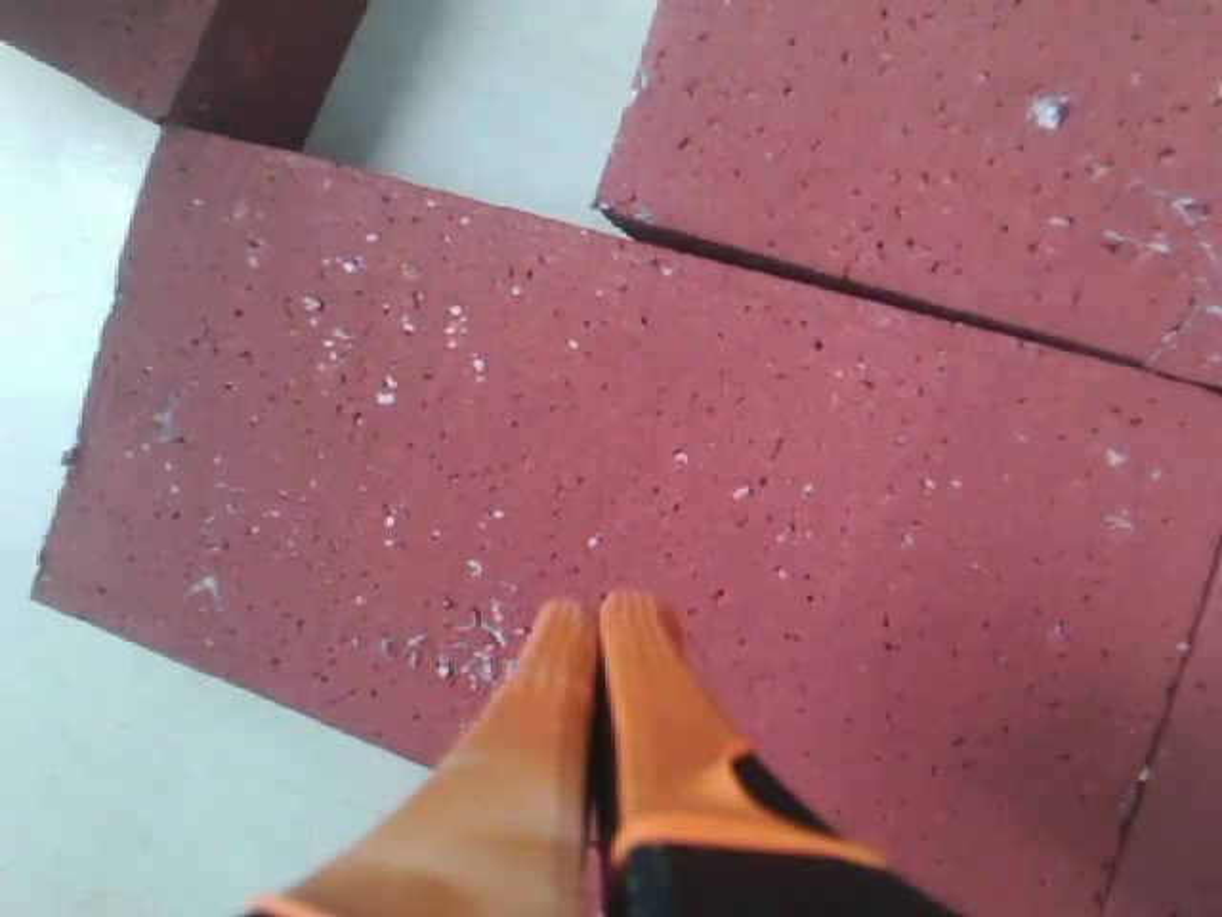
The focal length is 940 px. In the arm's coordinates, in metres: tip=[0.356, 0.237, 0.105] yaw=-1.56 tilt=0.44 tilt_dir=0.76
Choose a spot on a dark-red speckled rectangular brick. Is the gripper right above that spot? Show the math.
Dark-red speckled rectangular brick: at (392, 411)
Spot straight below the gripper: (705, 569)
Offset right in the picture ≈ -0.070 m
Offset up in the picture ≈ 0.029 m
Picture right, in the arm's axes = (cos(yaw), sin(yaw)) = (cos(-1.56), sin(-1.56)) = (0.011, -1.000)
Picture up, in the arm's axes = (-sin(yaw), cos(yaw)) = (1.000, 0.011)
Move = offset right * picture right + offset up * picture up = -0.070 * (0.011, -1.000) + 0.029 * (1.000, 0.011) = (0.028, 0.070) m
Target = tip + move = (0.356, 0.237) + (0.028, 0.070) = (0.384, 0.307) m
Distance to move = sqrt(0.028^2 + 0.070^2) = 0.075 m
Lined up (within 0.02 m)? 0.075 >= 0.02, so no
